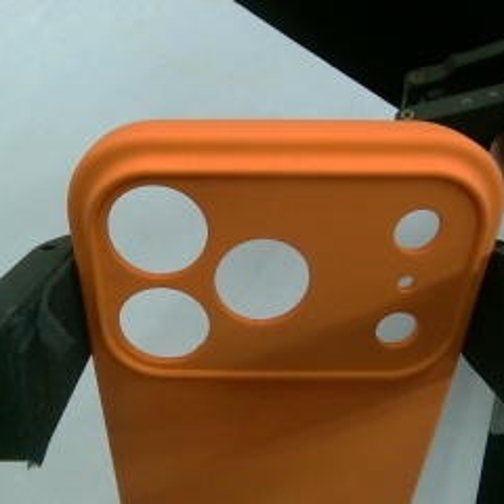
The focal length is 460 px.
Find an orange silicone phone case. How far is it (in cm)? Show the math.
Position in the image: (288, 414)
Edge pixels: (87, 311), (469, 311)
Size in the image = 469 − 87 = 382 px
True size ≈ 7.2 cm
Depth = focal length × true size / size in the image = 460 × 7.2 / 382 = 8.7 cm
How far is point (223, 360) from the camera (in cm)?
8.9
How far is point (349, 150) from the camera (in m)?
0.07
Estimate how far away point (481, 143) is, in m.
0.20
